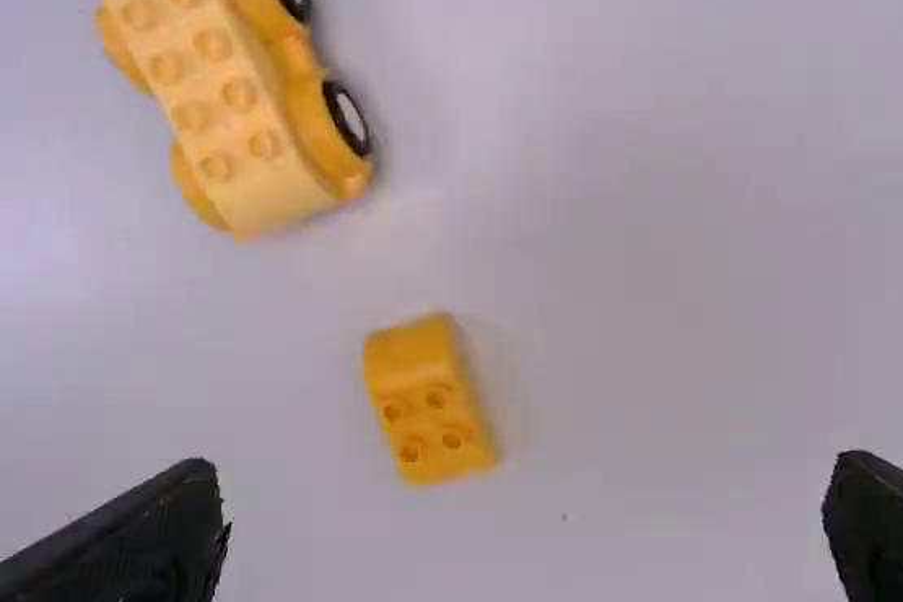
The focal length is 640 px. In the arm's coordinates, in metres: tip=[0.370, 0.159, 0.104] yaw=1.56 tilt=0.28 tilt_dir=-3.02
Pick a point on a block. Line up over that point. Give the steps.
Block: pixel (417, 376)
Where the gripper would land: (543, 286)
Gap right in the picture ≈ -0.044 m
Gap up in the picture ≈ -0.027 m
Picture right, in the arm's axes = (cos(yaw), sin(yaw)) = (cos(1.56), sin(1.56)) = (0.011, 1.000)
Picture up, in the arm's axes = (-sin(yaw), cos(yaw)) = (-1.000, 0.011)
Move = gap right × picture right + gap up × picture up = -0.044 × (0.011, 1.000) + (-0.027) × (-1.000, 0.011) = (0.027, -0.044) m
Goal = tip + move = (0.370, 0.159) + (0.027, -0.044) = (0.397, 0.115) m
Length of the move = √(0.027² + (-0.044)²) = 0.052 m
Lined up before moving (within 0.02 m)? 0.052 ≥ 0.02, so no
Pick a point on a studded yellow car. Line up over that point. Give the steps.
Studded yellow car: pixel (204, 10)
Where the gripper would land: (543, 286)
Gap right in the picture ≈ -0.096 m
Gap up in the picture ≈ 0.090 m
Picture right, in the arm's axes = (cos(yaw), sin(yaw)) = (cos(1.56), sin(1.56)) = (0.011, 1.000)
Picture up, in the arm's axes = (-sin(yaw), cos(yaw)) = (-1.000, 0.011)
Move = gap right × picture right + gap up × picture up = -0.096 × (0.011, 1.000) + 0.090 × (-1.000, 0.011) = (-0.091, -0.095) m
Goal = tip + move = (0.370, 0.159) + (-0.091, -0.095) = (0.279, 0.064) m
Length of the move = √((-0.091)² + (-0.095)²) = 0.132 m
Lined up before moving (within 0.02 m)? 0.132 ≥ 0.02, so no
